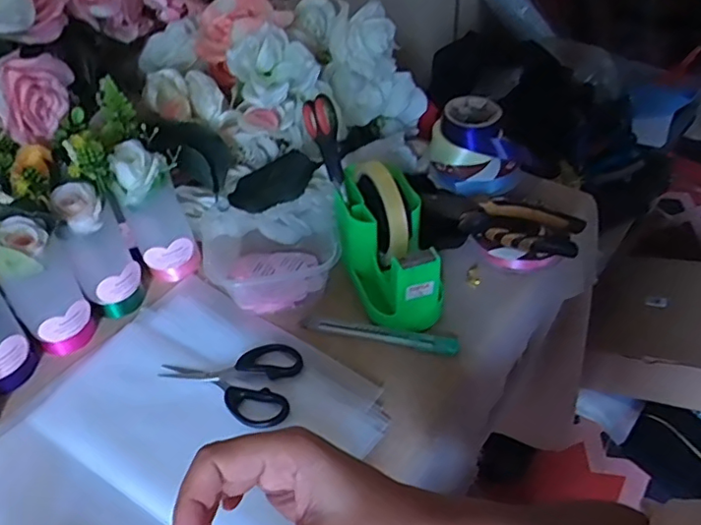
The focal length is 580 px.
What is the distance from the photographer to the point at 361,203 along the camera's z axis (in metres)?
0.52

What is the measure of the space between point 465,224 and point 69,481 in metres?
0.40

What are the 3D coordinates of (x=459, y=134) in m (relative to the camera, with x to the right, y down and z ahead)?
(0.110, -0.130, 0.594)

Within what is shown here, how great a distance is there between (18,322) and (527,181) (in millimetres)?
508

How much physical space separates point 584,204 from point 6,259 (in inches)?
21.66

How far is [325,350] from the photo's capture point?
489 millimetres

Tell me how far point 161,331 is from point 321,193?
0.683 ft

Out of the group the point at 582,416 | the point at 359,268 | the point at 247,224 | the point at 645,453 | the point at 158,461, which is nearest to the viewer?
the point at 158,461

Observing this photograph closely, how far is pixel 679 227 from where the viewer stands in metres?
1.43

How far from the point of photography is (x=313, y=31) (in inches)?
25.43

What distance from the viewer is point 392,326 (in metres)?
0.50

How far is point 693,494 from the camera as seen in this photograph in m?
0.91

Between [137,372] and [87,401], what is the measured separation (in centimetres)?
4.4

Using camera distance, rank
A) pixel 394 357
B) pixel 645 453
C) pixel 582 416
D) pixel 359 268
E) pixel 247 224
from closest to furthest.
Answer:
pixel 394 357
pixel 359 268
pixel 247 224
pixel 645 453
pixel 582 416

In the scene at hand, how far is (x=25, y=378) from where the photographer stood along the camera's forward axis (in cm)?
48.3

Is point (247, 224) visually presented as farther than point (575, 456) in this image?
No

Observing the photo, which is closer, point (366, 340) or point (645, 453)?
point (366, 340)

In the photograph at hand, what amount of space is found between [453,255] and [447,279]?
0.03m

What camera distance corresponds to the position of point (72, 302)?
0.49m

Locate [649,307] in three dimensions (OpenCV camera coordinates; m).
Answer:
(0.521, 0.079, 1.015)

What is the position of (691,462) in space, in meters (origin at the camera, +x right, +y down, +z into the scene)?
(0.538, 0.317, 0.910)

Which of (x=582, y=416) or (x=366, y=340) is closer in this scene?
(x=366, y=340)

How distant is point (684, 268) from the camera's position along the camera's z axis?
3.311 feet
